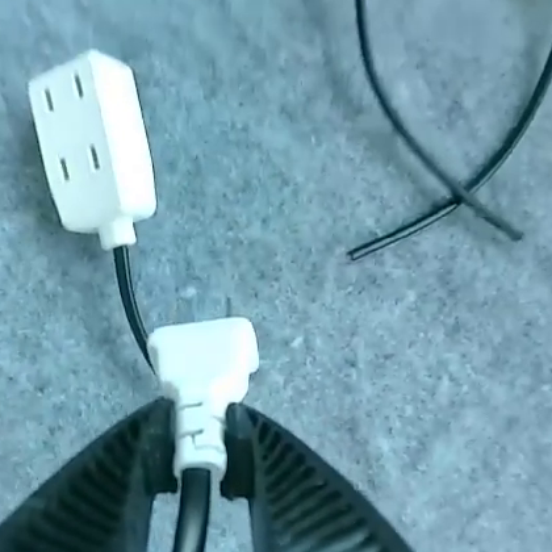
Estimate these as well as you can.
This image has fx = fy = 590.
Q: Width across the socket block, please. Answer in inches.
A: 1.3 inches
Q: At what distance from the camera does the white plug appear (inches)?
A: 5.2 inches
Q: i need the depth for the socket block
Answer in inches.
A: 7.2 inches
